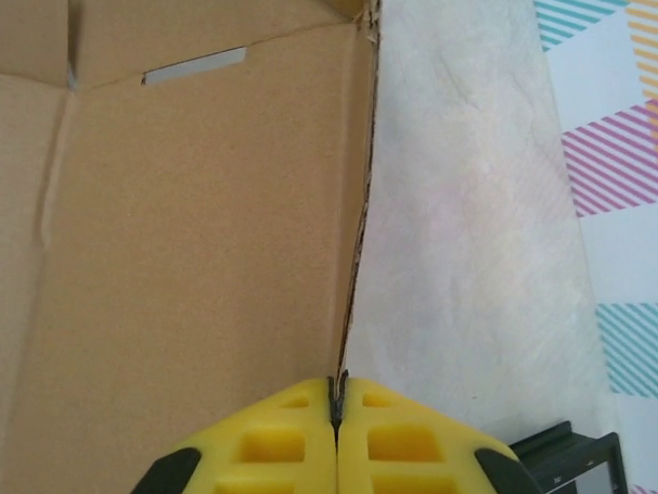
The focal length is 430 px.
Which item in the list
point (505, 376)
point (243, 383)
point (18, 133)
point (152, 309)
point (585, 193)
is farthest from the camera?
point (585, 193)

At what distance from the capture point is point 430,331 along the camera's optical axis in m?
0.319

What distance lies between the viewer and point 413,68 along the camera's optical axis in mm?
347

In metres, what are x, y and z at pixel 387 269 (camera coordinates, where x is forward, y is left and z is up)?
(0.308, -0.042, -0.016)

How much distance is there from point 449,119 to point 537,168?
0.114 metres

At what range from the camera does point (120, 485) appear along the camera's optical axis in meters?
0.161

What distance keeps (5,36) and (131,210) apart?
4.26 inches

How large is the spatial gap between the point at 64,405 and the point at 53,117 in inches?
5.34

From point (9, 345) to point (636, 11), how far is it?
0.509 meters

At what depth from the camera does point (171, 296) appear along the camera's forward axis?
0.530ft

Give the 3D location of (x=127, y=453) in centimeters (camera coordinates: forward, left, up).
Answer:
(16.1, 7.7, -7.8)

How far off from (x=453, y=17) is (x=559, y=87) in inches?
5.45

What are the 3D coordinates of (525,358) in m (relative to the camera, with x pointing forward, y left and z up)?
(0.363, -0.168, -0.096)

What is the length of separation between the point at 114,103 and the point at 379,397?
0.607ft

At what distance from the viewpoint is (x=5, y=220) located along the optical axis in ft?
0.641

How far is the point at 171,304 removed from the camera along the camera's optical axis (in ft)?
0.528

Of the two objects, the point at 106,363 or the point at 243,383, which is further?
the point at 106,363

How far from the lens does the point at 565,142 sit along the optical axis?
16.87 inches

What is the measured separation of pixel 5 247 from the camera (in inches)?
7.64

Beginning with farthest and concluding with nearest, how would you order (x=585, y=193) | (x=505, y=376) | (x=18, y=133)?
(x=585, y=193), (x=505, y=376), (x=18, y=133)

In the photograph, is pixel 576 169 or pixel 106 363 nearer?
pixel 106 363

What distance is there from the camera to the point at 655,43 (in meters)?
0.355

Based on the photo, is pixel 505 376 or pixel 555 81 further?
pixel 555 81
